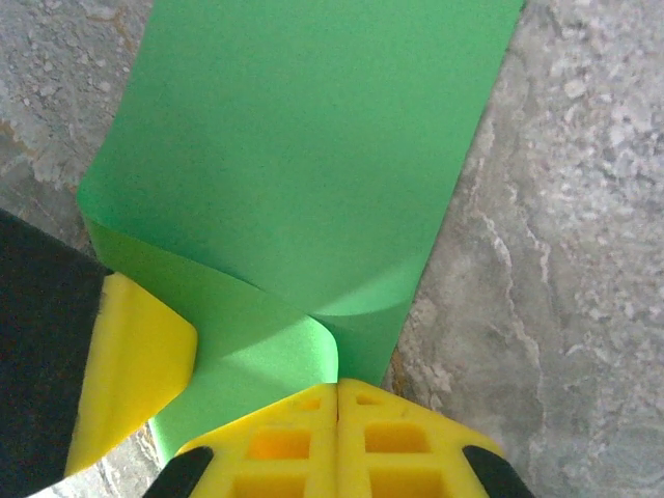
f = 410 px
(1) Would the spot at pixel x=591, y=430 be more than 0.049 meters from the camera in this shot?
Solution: yep
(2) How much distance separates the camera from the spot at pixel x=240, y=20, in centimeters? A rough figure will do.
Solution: 11 centimeters
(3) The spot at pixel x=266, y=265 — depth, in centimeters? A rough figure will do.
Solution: 10 centimeters
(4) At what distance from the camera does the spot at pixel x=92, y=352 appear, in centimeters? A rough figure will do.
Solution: 7 centimeters
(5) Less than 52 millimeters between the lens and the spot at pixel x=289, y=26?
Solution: nope
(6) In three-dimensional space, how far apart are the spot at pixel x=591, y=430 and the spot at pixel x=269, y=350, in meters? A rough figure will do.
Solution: 0.07 meters
